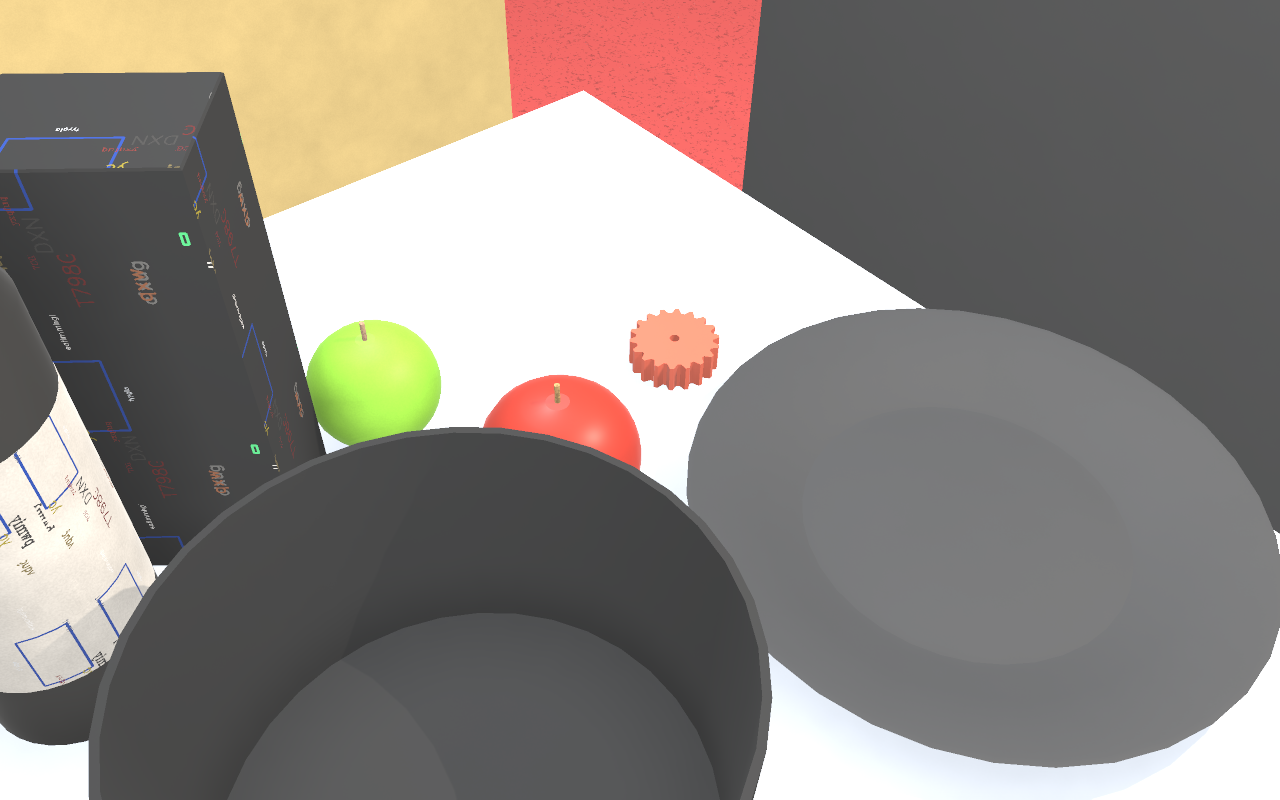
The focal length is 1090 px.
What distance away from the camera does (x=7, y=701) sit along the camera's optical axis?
40.8 cm

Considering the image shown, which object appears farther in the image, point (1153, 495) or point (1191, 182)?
point (1191, 182)

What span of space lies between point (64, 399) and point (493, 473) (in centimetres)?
14.8

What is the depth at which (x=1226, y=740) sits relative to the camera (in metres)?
0.444

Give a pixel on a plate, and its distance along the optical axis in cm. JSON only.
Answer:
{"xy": [989, 537], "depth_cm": 51.0}

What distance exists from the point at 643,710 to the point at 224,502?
0.197 meters

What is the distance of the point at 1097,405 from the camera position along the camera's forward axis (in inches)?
22.03

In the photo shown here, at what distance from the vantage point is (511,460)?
0.407 metres

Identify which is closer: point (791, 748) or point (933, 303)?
point (791, 748)

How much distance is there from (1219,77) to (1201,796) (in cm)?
42.2

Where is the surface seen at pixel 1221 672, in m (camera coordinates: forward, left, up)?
(0.443, -0.236, -0.110)

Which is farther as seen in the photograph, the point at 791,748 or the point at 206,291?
the point at 791,748

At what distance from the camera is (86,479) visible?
37.7 centimetres

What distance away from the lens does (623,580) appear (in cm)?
43.1

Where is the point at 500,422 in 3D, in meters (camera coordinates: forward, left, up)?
(0.477, 0.061, -0.010)

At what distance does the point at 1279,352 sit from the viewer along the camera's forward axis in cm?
68.9

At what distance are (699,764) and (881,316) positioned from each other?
0.272 metres

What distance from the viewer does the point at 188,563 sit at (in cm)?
35.9

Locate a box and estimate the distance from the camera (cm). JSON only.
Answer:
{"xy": [154, 289], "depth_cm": 38.3}
